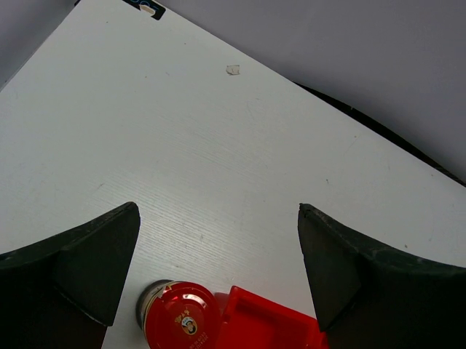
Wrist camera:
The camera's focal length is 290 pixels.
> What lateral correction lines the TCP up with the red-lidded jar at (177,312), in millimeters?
37 millimeters left
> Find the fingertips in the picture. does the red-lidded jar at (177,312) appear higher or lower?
lower
